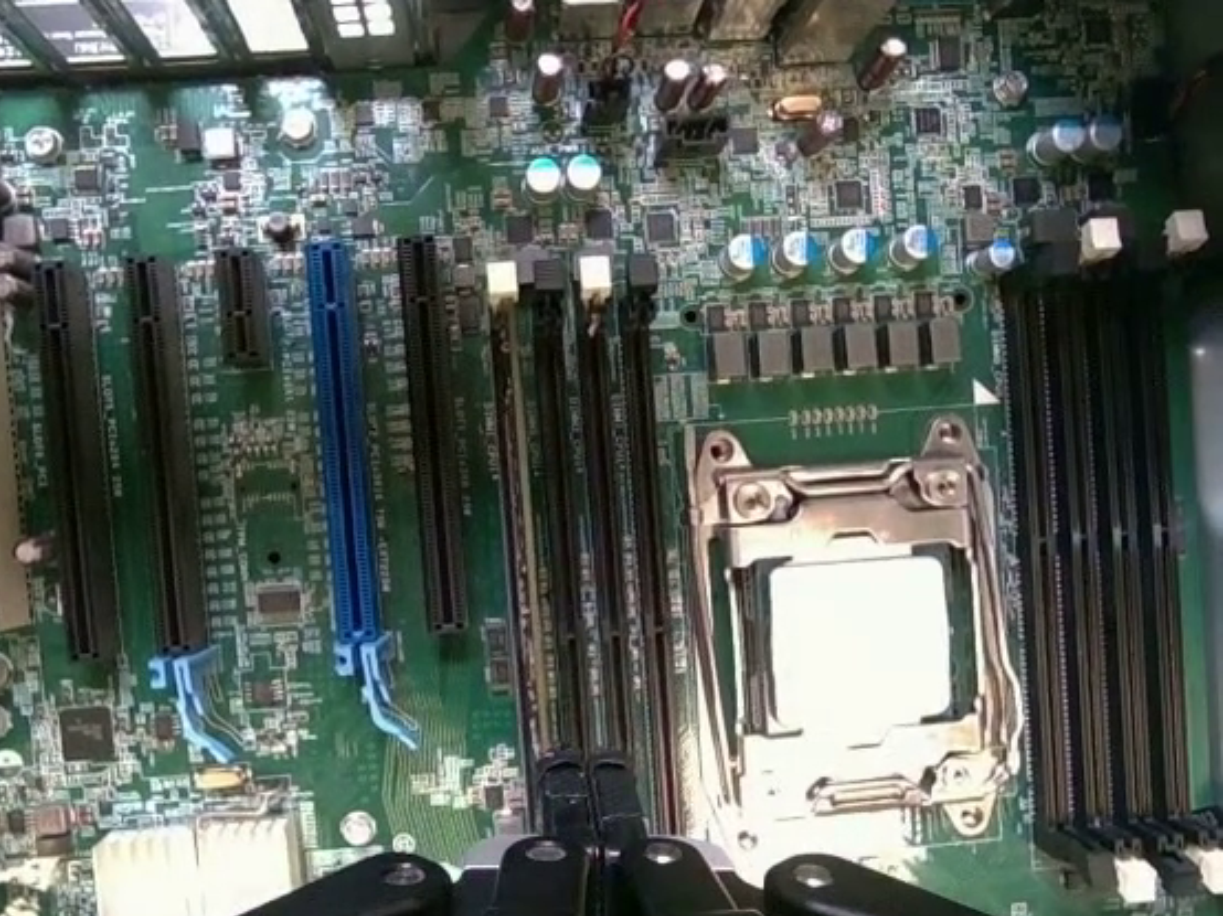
Q1. Need depth of the CPU socket from the camera. Report lengths in centimeters. Round it.
A1. About 20 cm

Q2. Edge to edge, how wide is the CPU socket in centimeters? Round it.
A2. About 8 cm

Q3. What's the 3D distance the CPU socket at x=848, y=623 to the green motherboard at x=87, y=751 in centimeters? Round it.
A3. About 18 cm

